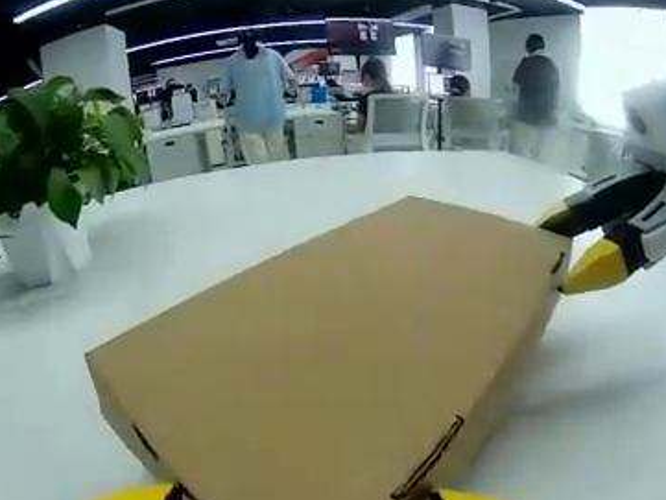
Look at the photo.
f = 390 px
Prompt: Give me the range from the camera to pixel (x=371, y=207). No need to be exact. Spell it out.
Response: sixty-three centimetres

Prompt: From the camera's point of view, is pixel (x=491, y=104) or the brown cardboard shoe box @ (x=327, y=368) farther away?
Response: pixel (x=491, y=104)

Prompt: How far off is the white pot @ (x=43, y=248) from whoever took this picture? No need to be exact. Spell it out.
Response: forty-four centimetres

